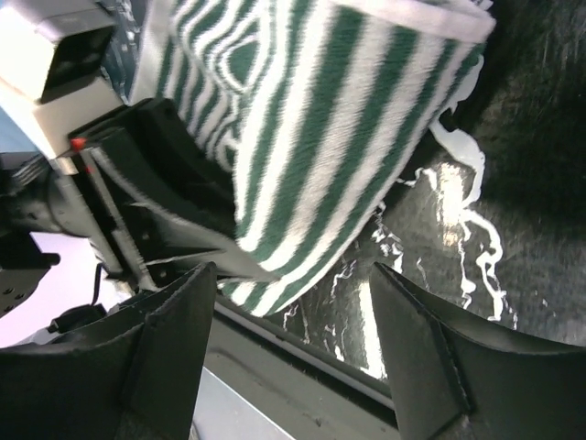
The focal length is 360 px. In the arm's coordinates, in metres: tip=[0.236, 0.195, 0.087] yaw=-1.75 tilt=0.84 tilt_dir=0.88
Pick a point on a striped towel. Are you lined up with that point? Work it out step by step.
Striped towel: at (312, 98)
Where the gripper would land, going straight down: (388, 212)
Gap right in the image ≈ -0.006 m
Gap up in the image ≈ 0.065 m
Image right, in the arm's axes = (cos(yaw), sin(yaw)) = (cos(-1.75), sin(-1.75)) = (-0.178, -0.984)
Image up, in the arm's axes = (-sin(yaw), cos(yaw)) = (0.984, -0.178)
Move = gap right × image right + gap up × image up = -0.006 × (-0.178, -0.984) + 0.065 × (0.984, -0.178) = (0.065, -0.006) m
Target = tip + move = (0.236, 0.195) + (0.065, -0.006) = (0.301, 0.189) m
Distance to move = √(0.065² + (-0.006)²) = 0.065 m
Lined up (within 0.02 m)? 0.065 ≥ 0.02, so no
